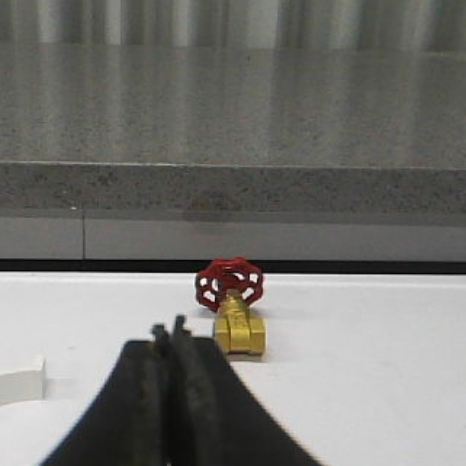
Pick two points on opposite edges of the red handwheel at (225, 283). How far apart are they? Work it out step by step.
Actual size ≈ 4.8 cm
Endpoints: (196, 287), (261, 280)
Size in pixels = √((261 − 196)² + (287 − 280)²) = 65 px
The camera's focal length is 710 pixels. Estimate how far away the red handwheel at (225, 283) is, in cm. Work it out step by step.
Depth = focal length × actual size ÷ size in pixels = 710 × 4.8 ÷ 65 = 52.4 cm
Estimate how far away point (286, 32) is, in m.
1.127
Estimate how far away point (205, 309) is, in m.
0.541
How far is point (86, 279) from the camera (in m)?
0.582
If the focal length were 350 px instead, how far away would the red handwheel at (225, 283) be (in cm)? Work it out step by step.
Depth = focal length × actual size ÷ size in pixels = 350 × 4.8 ÷ 65 = 25.8 cm
